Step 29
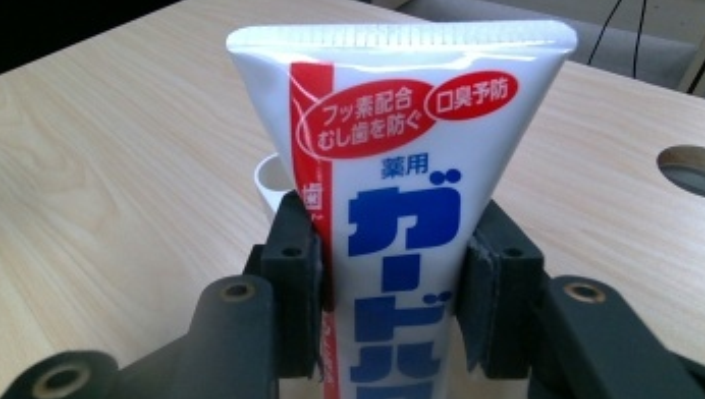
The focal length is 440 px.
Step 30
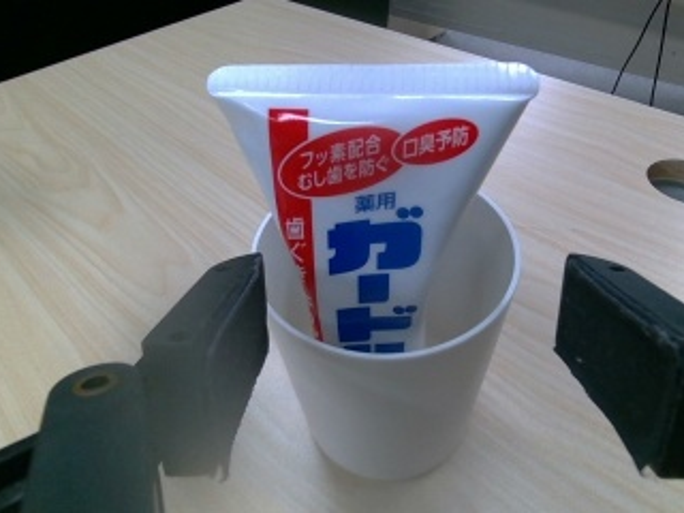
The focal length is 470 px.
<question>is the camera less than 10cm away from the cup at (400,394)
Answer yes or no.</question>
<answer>No</answer>
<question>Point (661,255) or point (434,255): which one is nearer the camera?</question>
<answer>Point (434,255)</answer>
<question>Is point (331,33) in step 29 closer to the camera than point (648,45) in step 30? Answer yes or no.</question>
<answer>Yes</answer>
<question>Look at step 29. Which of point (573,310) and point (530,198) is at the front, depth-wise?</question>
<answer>Point (573,310)</answer>
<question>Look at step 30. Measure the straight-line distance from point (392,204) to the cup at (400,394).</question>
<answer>5.6cm</answer>
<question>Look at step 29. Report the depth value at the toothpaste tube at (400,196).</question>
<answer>7.7cm</answer>
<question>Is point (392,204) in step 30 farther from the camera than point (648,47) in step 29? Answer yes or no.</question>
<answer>No</answer>
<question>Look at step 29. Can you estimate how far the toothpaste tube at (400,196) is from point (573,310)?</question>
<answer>3.2cm</answer>
